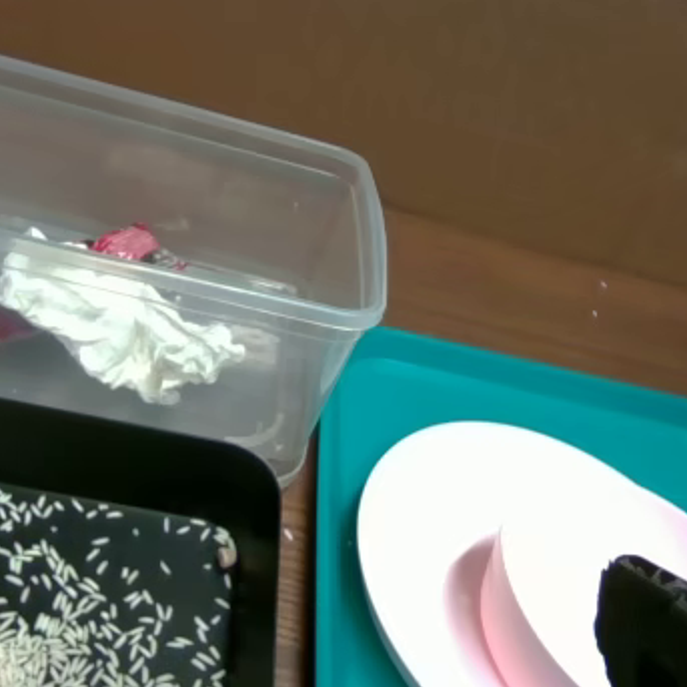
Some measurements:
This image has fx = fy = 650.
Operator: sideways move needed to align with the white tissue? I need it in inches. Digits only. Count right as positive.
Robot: -2.3
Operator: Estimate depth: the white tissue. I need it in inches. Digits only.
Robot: 10.7
